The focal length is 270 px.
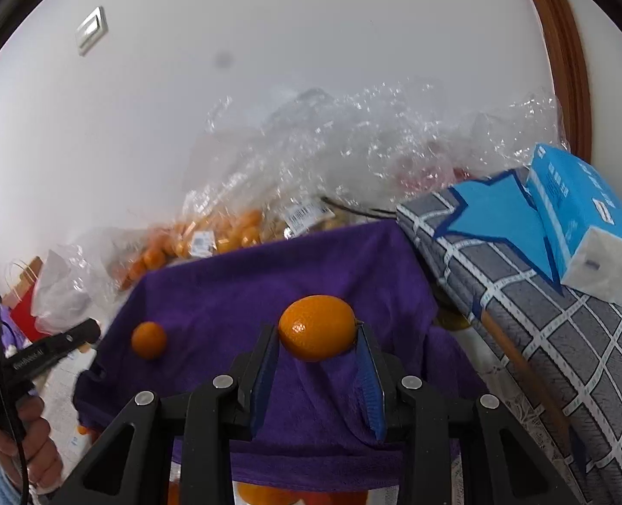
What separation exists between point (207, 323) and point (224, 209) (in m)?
0.189

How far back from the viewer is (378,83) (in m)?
0.317

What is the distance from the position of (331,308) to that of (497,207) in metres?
0.192

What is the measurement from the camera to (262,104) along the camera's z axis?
34.8 cm

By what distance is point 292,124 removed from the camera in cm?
34.6

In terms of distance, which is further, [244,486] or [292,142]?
[292,142]

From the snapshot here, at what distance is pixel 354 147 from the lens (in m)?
0.331

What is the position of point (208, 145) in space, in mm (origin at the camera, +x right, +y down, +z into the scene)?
(-166, -173, 382)

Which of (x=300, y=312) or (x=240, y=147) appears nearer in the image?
(x=300, y=312)

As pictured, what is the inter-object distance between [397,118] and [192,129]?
0.315 metres

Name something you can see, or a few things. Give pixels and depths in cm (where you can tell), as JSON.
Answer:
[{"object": "blue tissue pack", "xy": [583, 234]}, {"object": "purple towel", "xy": [235, 298], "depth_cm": 26.9}, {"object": "checked grey cushion", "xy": [548, 351]}, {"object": "large orange", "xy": [318, 327], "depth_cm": 10.7}]

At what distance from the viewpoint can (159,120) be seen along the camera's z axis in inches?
14.21

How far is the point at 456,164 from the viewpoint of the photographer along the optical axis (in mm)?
285

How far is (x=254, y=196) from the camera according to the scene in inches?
14.47

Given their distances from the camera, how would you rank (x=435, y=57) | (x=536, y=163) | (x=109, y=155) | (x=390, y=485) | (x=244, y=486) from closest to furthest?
(x=390, y=485) < (x=244, y=486) < (x=536, y=163) < (x=435, y=57) < (x=109, y=155)

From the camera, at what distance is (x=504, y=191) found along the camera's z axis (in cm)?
21.2

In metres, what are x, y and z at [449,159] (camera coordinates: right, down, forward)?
(0.169, -0.116, 0.282)

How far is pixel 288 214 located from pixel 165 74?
0.329 metres
